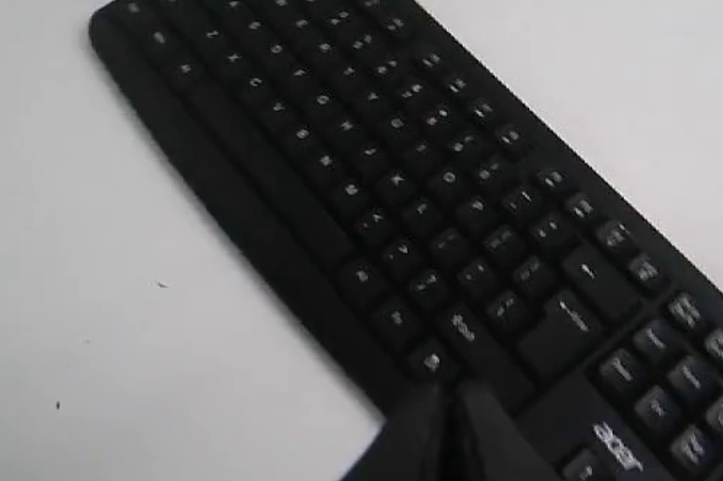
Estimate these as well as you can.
### Distance of the keyboard at (x=444, y=244) from the lens, in cm?
31.5cm

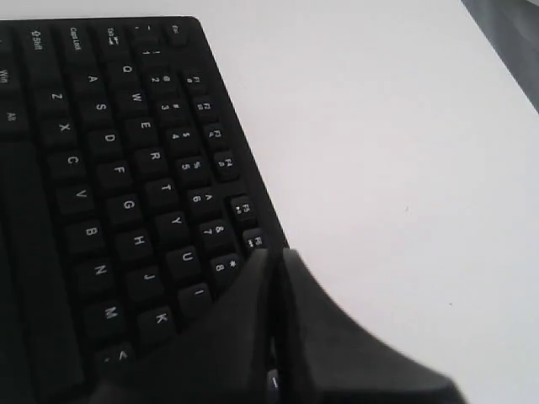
### Distance of the keyboard at (x=137, y=209) from the lens, in cm?
20.2cm

